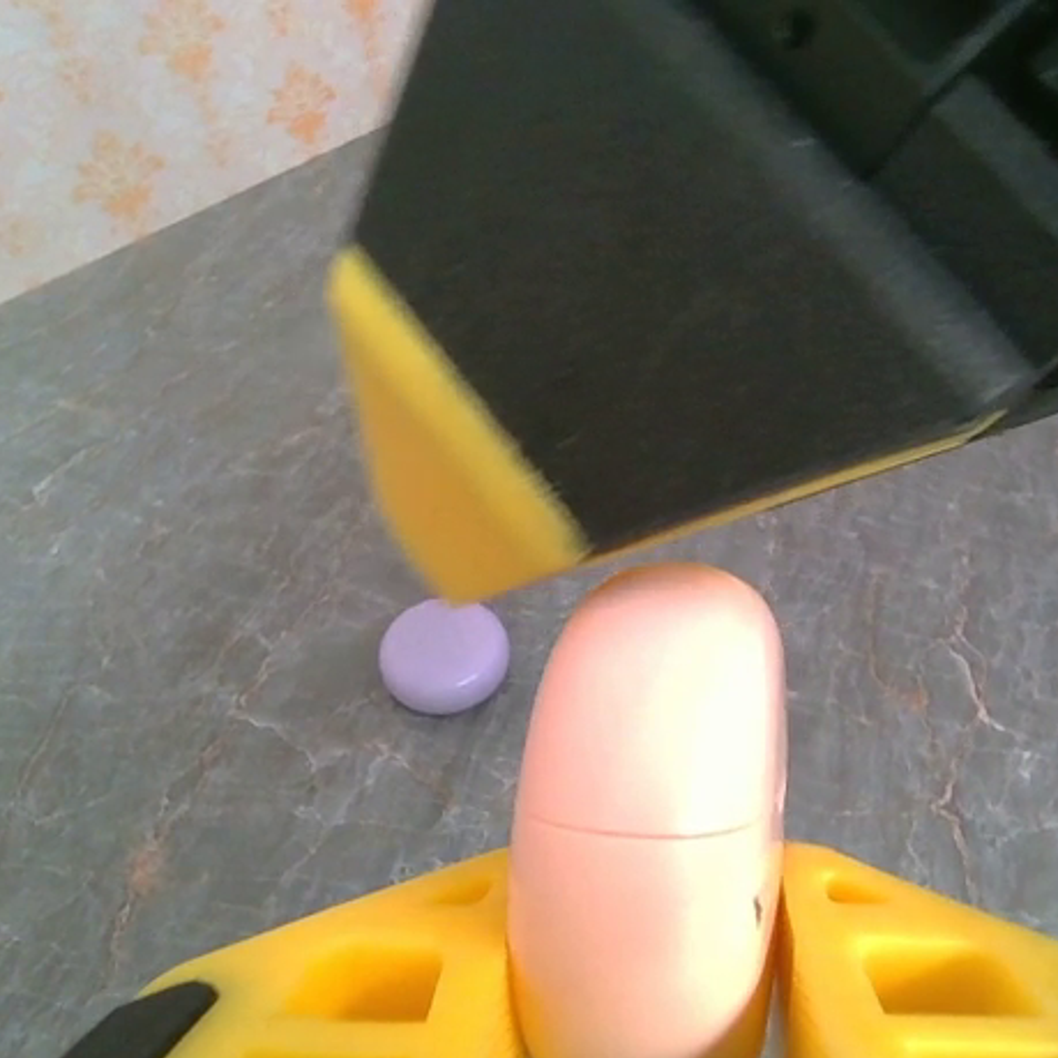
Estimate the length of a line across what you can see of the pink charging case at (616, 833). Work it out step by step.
Actual size ≈ 2.3 cm
Edges: (512, 829), (782, 841)
Apparent size = √((782 − 512)² + (841 − 829)²) = 270 px
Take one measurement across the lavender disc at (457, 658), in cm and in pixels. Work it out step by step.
Actual size ≈ 4.9 cm
Edges: (379, 658), (508, 658)
Apparent size = 508 − 379 = 129 px
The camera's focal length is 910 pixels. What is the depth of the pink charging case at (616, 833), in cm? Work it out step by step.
Depth = focal length × actual size / apparent size = 910 × 2.3 / 270 = 7.8 cm
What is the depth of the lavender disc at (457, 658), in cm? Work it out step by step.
Depth = focal length × actual size / apparent size = 910 × 4.9 / 129 = 34.6 cm
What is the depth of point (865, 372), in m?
0.065
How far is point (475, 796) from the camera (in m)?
0.325
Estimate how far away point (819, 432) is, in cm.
6.7
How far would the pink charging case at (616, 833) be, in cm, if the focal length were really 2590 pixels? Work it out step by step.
Depth = focal length × actual size / apparent size = 2590 × 2.3 / 270 = 22.1 cm
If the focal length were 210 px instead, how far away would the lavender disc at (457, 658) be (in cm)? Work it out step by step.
Depth = focal length × actual size / apparent size = 210 × 4.9 / 129 = 8.0 cm
